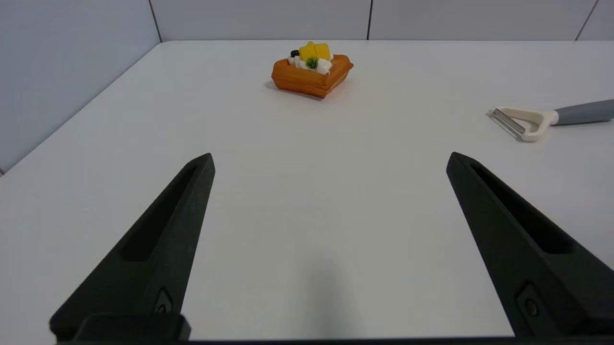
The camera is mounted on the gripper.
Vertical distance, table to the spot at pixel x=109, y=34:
5.6 centimetres
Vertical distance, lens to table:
18.7 centimetres
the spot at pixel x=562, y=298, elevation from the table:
12.4 centimetres
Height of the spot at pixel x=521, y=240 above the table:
12.3 centimetres
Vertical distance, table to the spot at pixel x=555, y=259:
12.5 centimetres
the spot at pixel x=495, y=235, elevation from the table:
11.5 centimetres
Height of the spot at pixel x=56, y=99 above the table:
2.7 centimetres
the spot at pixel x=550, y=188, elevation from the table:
0.0 centimetres
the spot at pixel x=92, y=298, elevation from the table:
12.6 centimetres
